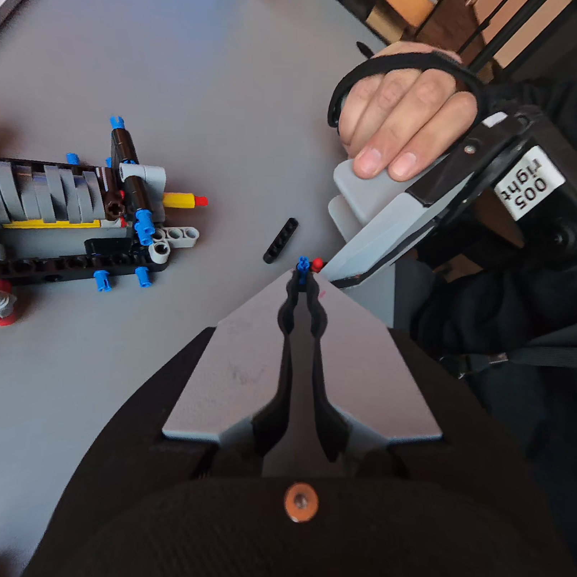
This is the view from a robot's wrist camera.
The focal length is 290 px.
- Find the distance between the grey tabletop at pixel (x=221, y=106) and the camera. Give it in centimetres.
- 22.3 centimetres
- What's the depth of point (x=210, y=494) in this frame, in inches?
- 2.0 inches
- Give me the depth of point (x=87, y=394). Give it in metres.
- 0.117 metres
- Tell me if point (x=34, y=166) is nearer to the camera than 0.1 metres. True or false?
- false
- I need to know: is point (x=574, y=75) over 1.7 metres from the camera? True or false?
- false
